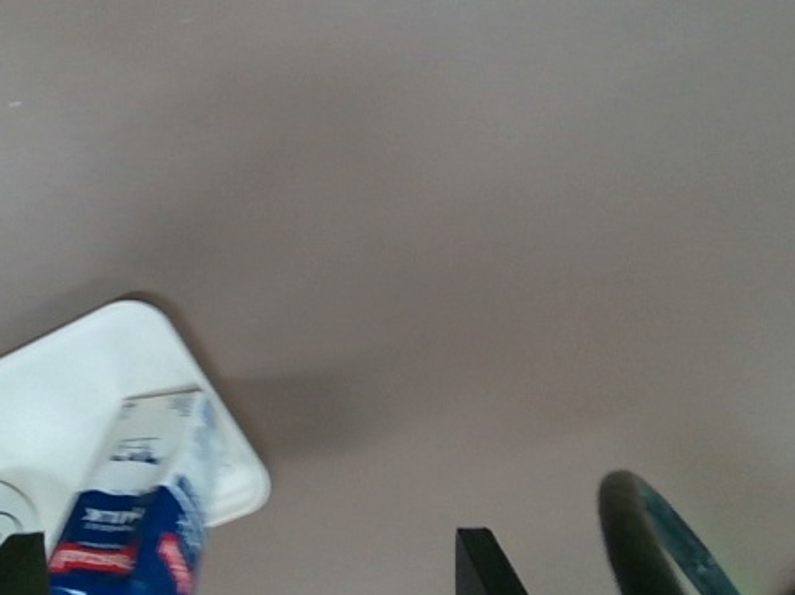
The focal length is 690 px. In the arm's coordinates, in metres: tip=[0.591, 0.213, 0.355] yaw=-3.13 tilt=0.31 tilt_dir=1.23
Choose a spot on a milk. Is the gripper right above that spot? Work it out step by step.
Milk: at (129, 574)
Spot straight below the gripper: (330, 174)
Gap right in the image ~ -0.104 m
Gap up in the image ~ -0.190 m
Image right, in the arm's axes = (cos(yaw), sin(yaw)) = (cos(-3.13), sin(-3.13)) = (-1.000, -0.012)
Image up, in the arm's axes = (-sin(yaw), cos(yaw)) = (0.012, -1.000)
Move = gap right * image right + gap up * image up = -0.104 * (-1.000, -0.012) + (-0.190) * (0.012, -1.000) = (0.102, 0.191) m
New position = tip + move = (0.591, 0.213) + (0.102, 0.191) = (0.693, 0.404) m
Length of the move = sqrt(0.102**2 + 0.191**2) = 0.217 m
Lined up (within 0.02 m)? 0.217 >= 0.02, so no
